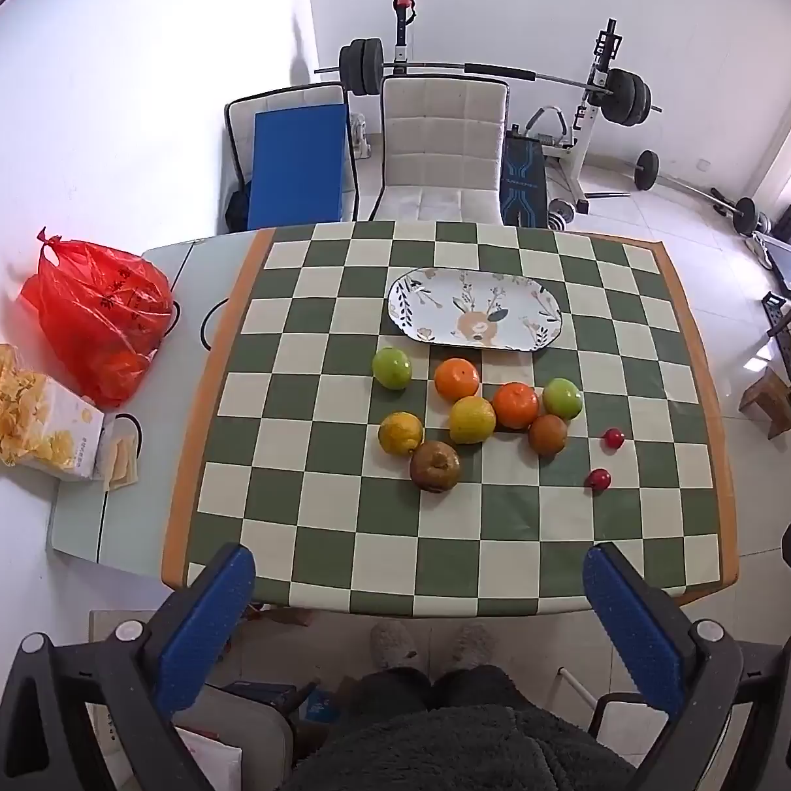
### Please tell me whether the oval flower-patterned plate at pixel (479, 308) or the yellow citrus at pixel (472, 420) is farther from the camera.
the oval flower-patterned plate

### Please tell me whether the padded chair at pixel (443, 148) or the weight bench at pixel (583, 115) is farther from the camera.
the weight bench

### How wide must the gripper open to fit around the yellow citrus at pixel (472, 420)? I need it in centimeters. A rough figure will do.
approx. 6 cm

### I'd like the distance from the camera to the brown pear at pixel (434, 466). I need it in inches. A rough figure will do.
approx. 19 in

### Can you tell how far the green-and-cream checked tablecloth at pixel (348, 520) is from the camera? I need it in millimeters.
approx. 491 mm

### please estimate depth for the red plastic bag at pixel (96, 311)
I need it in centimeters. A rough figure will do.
approx. 45 cm

